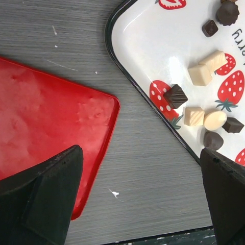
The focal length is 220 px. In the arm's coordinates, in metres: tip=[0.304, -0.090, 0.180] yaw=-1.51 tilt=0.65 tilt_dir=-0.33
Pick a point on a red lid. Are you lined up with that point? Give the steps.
Red lid: at (5, 113)
Going straight down, the gripper lands at: (108, 105)
Gap right in the image ≈ -0.126 m
Gap up in the image ≈ -0.002 m
Image right, in the arm's axes = (cos(yaw), sin(yaw)) = (cos(-1.51), sin(-1.51)) = (0.061, -0.998)
Image up, in the arm's axes = (-sin(yaw), cos(yaw)) = (0.998, 0.061)
Move = gap right · image right + gap up · image up = -0.126 · (0.061, -0.998) + (-0.002) · (0.998, 0.061) = (-0.010, 0.126) m
Goal = tip + move = (0.304, -0.090) + (-0.010, 0.126) = (0.294, 0.036) m
Distance to move = √((-0.010)² + 0.126²) = 0.126 m
Lined up (within 0.02 m)? 0.126 ≥ 0.02, so no
